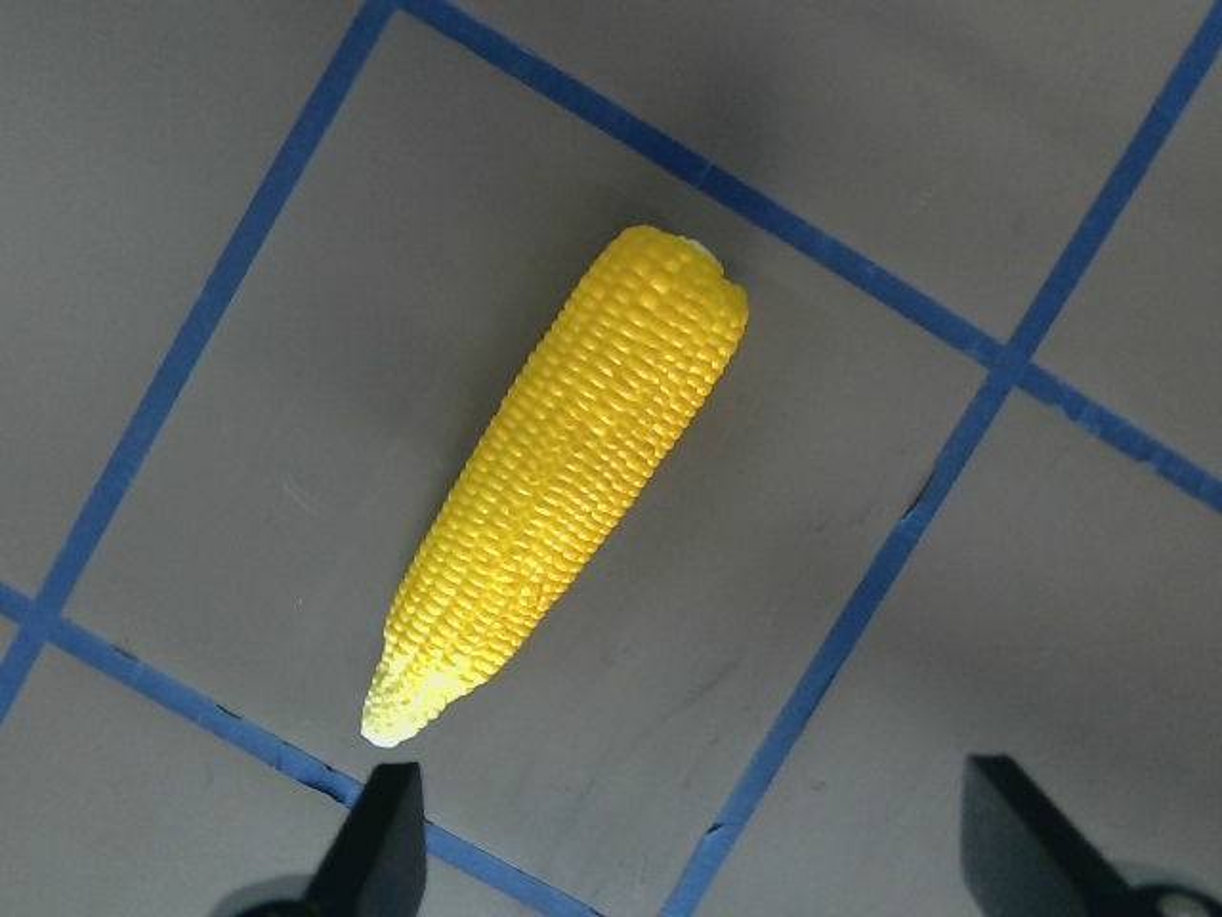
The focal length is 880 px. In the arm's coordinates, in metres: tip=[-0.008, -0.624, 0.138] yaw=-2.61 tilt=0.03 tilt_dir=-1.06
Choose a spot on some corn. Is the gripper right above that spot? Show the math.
Corn: pixel (625, 367)
Spot straight below the gripper: (653, 597)
Offset right in the image ~ -0.010 m
Offset up in the image ~ 0.076 m
Image right, in the arm's axes = (cos(yaw), sin(yaw)) = (cos(-2.61), sin(-2.61)) = (-0.862, -0.507)
Image up, in the arm's axes = (-sin(yaw), cos(yaw)) = (0.507, -0.862)
Move = offset right * image right + offset up * image up = -0.010 * (-0.862, -0.507) + 0.076 * (0.507, -0.862) = (0.047, -0.060) m
Target = tip + move = (-0.008, -0.624) + (0.047, -0.060) = (0.039, -0.684) m
Distance to move = sqrt(0.047**2 + (-0.060)**2) = 0.076 m
Lined up (within 0.02 m)? 0.076 >= 0.02, so no
